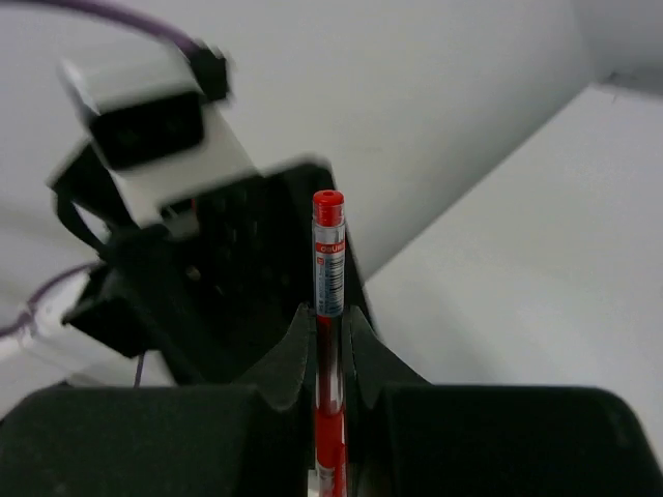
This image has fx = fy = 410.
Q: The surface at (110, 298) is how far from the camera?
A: 26.3 centimeters
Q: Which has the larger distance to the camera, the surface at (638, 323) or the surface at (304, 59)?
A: the surface at (304, 59)
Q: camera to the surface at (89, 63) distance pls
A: 13.5 centimeters
